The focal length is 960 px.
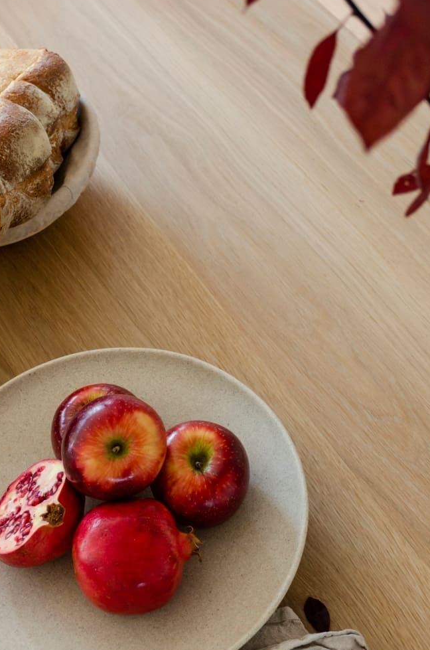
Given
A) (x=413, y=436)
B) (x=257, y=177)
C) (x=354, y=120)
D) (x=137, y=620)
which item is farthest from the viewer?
(x=257, y=177)

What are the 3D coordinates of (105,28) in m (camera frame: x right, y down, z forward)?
(-0.14, -0.37, 1.17)

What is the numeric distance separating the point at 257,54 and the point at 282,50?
0.10ft

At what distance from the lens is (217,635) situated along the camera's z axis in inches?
27.4

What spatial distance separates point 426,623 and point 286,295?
0.32 meters

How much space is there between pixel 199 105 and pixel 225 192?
133 millimetres

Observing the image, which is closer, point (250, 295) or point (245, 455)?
point (245, 455)

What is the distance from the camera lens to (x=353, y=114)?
0.88 feet

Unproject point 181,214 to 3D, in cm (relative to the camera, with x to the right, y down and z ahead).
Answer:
(-3, -11, 100)

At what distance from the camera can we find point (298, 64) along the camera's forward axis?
1116 mm

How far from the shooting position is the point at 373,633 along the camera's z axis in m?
0.74

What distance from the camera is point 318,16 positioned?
1.17m

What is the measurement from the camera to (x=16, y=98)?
2.98ft

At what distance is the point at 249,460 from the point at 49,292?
0.95 ft

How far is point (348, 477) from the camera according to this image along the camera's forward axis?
2.68 feet

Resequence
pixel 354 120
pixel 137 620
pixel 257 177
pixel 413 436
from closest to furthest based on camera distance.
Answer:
pixel 354 120
pixel 137 620
pixel 413 436
pixel 257 177

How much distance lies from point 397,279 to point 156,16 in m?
0.49

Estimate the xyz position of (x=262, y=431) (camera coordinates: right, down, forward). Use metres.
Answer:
(0.04, 0.09, 0.79)

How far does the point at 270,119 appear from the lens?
1.06 metres

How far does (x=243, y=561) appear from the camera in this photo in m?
0.73

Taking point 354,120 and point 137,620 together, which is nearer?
point 354,120

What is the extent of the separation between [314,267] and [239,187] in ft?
0.44

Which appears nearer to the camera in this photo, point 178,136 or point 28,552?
point 28,552
